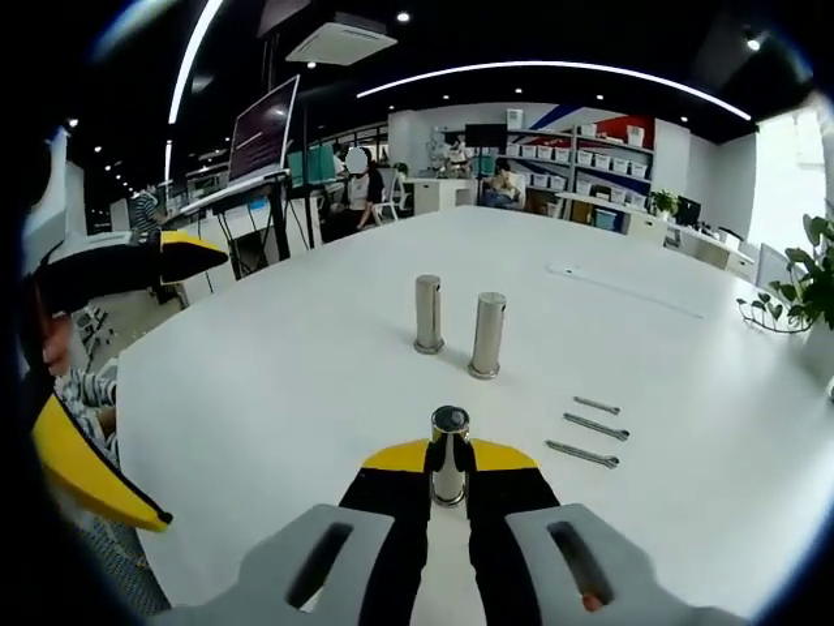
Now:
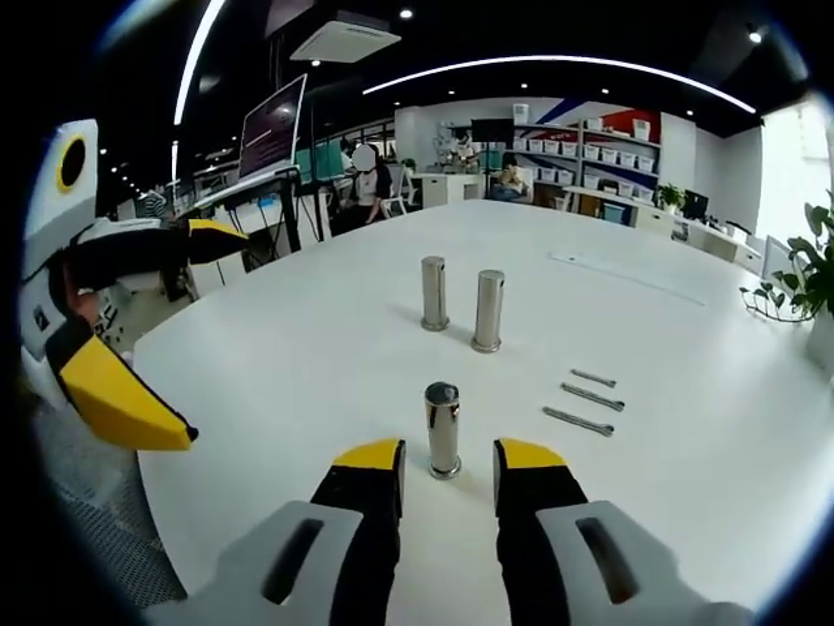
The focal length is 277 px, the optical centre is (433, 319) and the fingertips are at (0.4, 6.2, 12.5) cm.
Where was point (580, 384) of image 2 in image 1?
[584, 413]
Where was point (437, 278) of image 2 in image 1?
[432, 299]
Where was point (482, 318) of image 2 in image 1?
[481, 343]
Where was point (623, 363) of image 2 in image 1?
[626, 386]
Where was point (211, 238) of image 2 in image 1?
[185, 252]
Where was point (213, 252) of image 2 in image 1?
[188, 268]
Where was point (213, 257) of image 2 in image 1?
[188, 274]
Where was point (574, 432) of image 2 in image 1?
[577, 465]
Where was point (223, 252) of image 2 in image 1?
[200, 267]
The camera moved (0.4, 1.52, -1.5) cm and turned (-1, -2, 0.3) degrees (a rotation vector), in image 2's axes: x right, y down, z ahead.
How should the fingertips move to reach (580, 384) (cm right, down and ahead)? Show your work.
Match in image 1: (584, 413)
Lens distortion: too large to triangulate
Depth by eye: about 18.3 cm
Right of the camera: about 11.0 cm
Down from the camera: about 4.9 cm
Offset = (right, down, depth) - fingertips = (11.0, 4.9, 18.3) - (0.4, 6.2, 12.5) = (10.6, -1.3, 5.8) cm
Would the fingertips close on that exact spot? no
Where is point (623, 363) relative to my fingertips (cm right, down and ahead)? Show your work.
Match in image 1: (626, 386)
Lens distortion: too large to triangulate
Depth by eye: about 19.8 cm
Right of the camera: about 16.5 cm
Down from the camera: about 3.8 cm
Offset = (right, down, depth) - fingertips = (16.5, 3.8, 19.8) - (0.4, 6.2, 12.5) = (16.1, -2.4, 7.3) cm
Would the fingertips close on that exact spot? no
